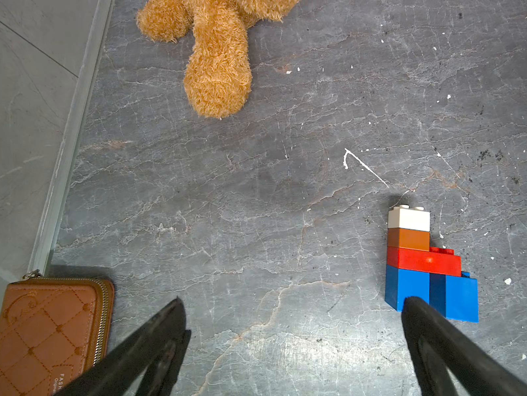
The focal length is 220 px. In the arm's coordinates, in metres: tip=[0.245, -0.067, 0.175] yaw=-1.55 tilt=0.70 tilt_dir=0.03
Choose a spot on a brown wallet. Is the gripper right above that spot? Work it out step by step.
Brown wallet: at (54, 320)
Going straight down, the gripper lands at: (298, 271)
Error right in the picture: about -0.245 m
Error up in the picture: about -0.040 m
Picture right, in the arm's axes = (cos(yaw), sin(yaw)) = (cos(-1.55), sin(-1.55)) = (0.021, -1.000)
Picture up, in the arm's axes = (-sin(yaw), cos(yaw)) = (1.000, 0.021)
Move = error right * picture right + error up * picture up = -0.245 * (0.021, -1.000) + (-0.040) * (1.000, 0.021) = (-0.045, 0.244) m
New position = tip + move = (0.245, -0.067) + (-0.045, 0.244) = (0.200, 0.177) m
Length of the move = sqrt((-0.045)^2 + 0.244^2) = 0.248 m
Lined up (within 0.02 m)? 0.248 >= 0.02, so no
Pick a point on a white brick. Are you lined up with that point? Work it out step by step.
White brick: at (412, 219)
Going straight down, the gripper lands at: (298, 271)
Error right in the picture: about 0.122 m
Error up in the picture: about 0.051 m
Picture right, in the arm's axes = (cos(yaw), sin(yaw)) = (cos(-1.55), sin(-1.55)) = (0.021, -1.000)
Picture up, in the arm's axes = (-sin(yaw), cos(yaw)) = (1.000, 0.021)
Move = error right * picture right + error up * picture up = 0.122 * (0.021, -1.000) + 0.051 * (1.000, 0.021) = (0.054, -0.121) m
New position = tip + move = (0.245, -0.067) + (0.054, -0.121) = (0.299, -0.188) m
Length of the move = sqrt(0.054^2 + (-0.121)^2) = 0.133 m
Lined up (within 0.02 m)? 0.133 >= 0.02, so no
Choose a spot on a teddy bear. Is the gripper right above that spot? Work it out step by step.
Teddy bear: at (216, 81)
Going straight down, the gripper lands at: (298, 271)
Error right in the picture: about -0.084 m
Error up in the picture: about 0.188 m
Picture right, in the arm's axes = (cos(yaw), sin(yaw)) = (cos(-1.55), sin(-1.55)) = (0.021, -1.000)
Picture up, in the arm's axes = (-sin(yaw), cos(yaw)) = (1.000, 0.021)
Move = error right * picture right + error up * picture up = -0.084 * (0.021, -1.000) + 0.188 * (1.000, 0.021) = (0.186, 0.088) m
New position = tip + move = (0.245, -0.067) + (0.186, 0.088) = (0.431, 0.021) m
Length of the move = sqrt(0.186^2 + 0.088^2) = 0.206 m
Lined up (within 0.02 m)? 0.206 >= 0.02, so no
